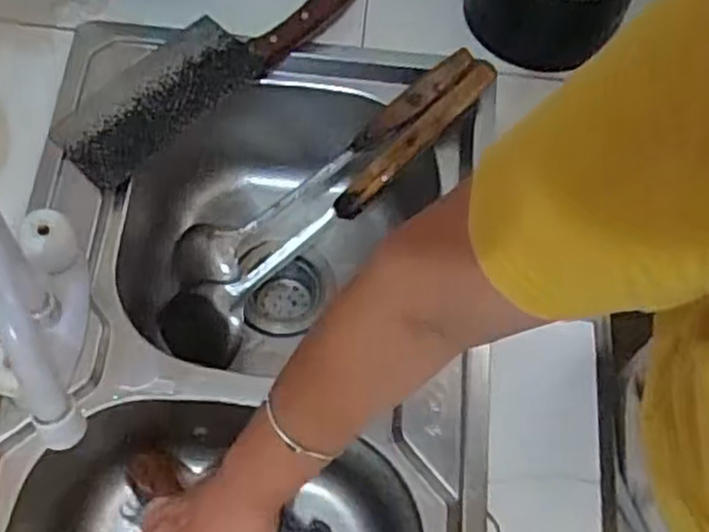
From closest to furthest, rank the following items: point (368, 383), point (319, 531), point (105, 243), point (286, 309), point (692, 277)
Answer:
point (692, 277) < point (368, 383) < point (105, 243) < point (319, 531) < point (286, 309)

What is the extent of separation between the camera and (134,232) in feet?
2.66

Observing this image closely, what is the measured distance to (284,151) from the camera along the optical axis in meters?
0.81

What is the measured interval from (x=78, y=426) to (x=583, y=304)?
242 mm

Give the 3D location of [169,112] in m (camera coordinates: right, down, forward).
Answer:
(-0.163, -0.135, 0.664)

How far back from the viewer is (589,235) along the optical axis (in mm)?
306

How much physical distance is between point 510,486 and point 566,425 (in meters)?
0.06

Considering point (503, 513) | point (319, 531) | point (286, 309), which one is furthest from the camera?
point (286, 309)

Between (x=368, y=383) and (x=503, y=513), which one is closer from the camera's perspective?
(x=368, y=383)

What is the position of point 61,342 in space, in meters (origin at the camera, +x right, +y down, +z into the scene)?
(-0.225, 0.059, 0.565)

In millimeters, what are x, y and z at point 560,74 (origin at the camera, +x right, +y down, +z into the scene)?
(187, -175, 724)

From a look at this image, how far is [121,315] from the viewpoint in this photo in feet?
2.02

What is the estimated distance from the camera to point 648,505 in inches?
21.44

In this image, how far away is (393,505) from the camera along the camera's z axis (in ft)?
1.96

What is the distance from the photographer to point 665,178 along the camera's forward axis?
0.27 metres

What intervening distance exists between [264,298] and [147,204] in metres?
0.16

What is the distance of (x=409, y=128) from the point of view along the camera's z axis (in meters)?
0.69

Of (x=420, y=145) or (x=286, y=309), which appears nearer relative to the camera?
(x=420, y=145)

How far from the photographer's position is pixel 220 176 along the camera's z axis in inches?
31.34

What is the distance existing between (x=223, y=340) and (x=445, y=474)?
282 millimetres

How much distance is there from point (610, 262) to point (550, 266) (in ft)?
0.08

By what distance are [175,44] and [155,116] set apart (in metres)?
0.08
